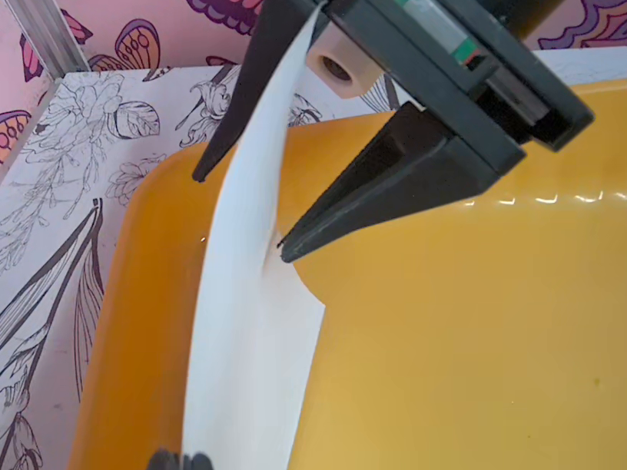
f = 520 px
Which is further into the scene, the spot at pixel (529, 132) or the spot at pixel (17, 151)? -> The spot at pixel (17, 151).
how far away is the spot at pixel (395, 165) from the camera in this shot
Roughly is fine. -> 18 centimeters.
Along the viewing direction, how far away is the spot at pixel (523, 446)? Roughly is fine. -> 29 centimeters.
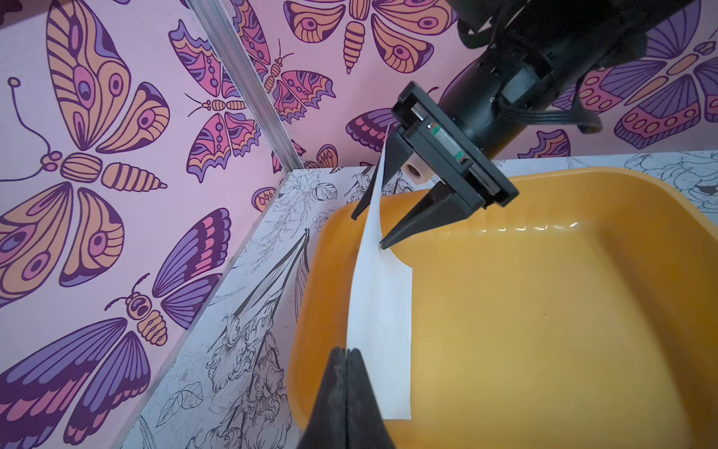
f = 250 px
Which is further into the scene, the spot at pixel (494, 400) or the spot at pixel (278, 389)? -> The spot at pixel (278, 389).
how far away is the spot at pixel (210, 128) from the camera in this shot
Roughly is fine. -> 46 centimeters.
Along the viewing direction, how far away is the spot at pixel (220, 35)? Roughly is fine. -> 45 centimeters.
